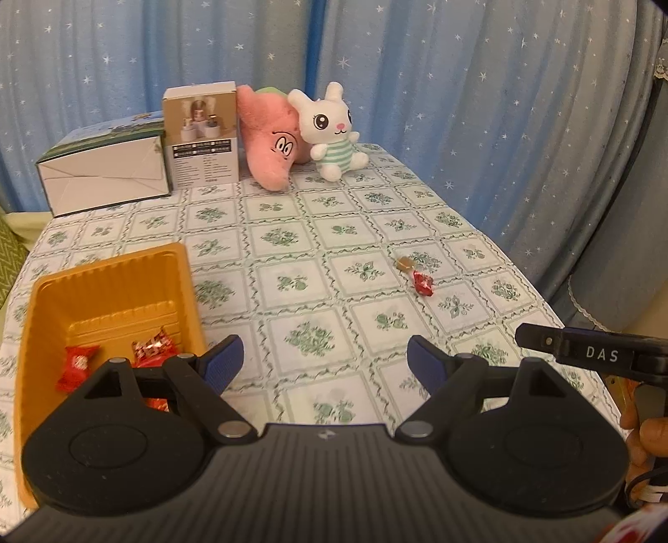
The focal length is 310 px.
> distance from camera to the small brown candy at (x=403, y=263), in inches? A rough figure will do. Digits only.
17
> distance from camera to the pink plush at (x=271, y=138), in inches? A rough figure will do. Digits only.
22
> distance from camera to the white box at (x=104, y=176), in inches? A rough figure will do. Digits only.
18
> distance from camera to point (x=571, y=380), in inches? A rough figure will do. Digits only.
12
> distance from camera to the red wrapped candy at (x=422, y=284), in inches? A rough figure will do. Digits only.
16
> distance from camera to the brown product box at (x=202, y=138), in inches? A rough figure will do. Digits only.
20
